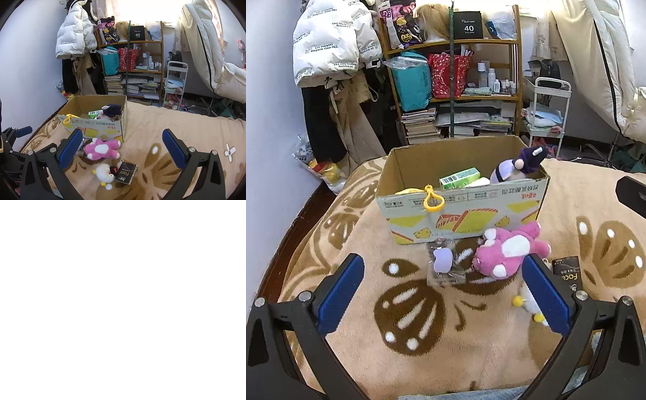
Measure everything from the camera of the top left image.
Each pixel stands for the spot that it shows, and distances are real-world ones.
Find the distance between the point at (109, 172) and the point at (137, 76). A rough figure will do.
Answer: 103 centimetres
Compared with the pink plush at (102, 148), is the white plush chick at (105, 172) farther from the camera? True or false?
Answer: False
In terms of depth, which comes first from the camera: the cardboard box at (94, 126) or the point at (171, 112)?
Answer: The cardboard box at (94, 126)
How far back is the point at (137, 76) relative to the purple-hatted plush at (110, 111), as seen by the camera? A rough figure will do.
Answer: 83 centimetres
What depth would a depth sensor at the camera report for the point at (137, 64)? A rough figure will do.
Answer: 104 centimetres
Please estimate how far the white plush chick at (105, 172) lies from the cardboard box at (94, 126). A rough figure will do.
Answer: 14 centimetres
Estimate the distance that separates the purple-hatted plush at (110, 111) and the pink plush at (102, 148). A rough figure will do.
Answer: 12 centimetres
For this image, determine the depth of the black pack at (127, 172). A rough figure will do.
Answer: 21 centimetres
